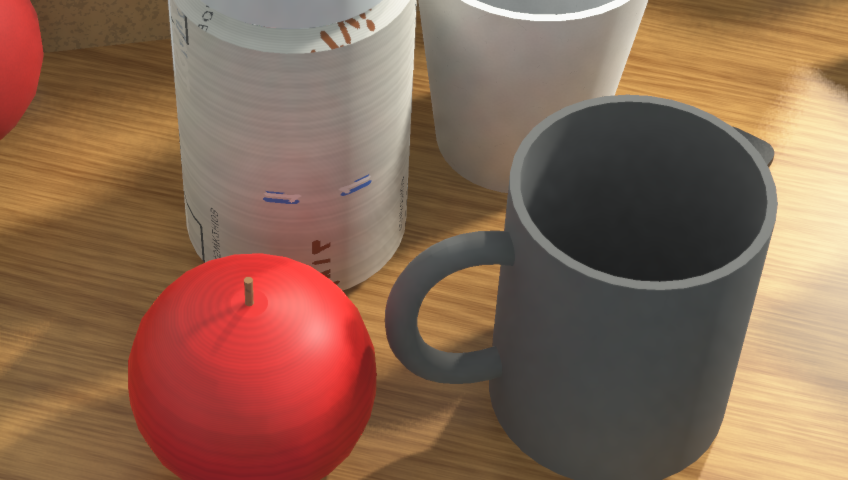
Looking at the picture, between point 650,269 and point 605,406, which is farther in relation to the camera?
point 650,269

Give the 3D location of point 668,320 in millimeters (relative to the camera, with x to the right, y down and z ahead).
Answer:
(69, 23, 528)

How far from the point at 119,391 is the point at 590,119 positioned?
17.5cm

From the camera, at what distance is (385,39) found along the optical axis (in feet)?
1.831

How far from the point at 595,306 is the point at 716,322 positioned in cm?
3.7

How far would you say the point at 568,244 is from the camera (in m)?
0.611

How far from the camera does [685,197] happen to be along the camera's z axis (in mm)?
590

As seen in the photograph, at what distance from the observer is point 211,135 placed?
58.2cm

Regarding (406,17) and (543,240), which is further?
(406,17)

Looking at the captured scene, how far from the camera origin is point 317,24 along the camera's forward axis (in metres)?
0.542

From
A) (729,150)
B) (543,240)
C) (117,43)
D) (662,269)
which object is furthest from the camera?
(117,43)

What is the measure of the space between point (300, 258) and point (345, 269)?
1.8 cm

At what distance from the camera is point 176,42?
57.2cm

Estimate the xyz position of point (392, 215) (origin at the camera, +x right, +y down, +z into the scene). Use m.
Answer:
(-0.010, -0.008, 0.624)

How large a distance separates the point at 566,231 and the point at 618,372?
73 millimetres

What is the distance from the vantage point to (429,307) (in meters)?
0.634

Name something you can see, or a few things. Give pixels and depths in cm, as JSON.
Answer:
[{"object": "mug", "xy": [588, 331], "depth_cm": 53.7}]

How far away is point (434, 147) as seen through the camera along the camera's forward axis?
0.685 m
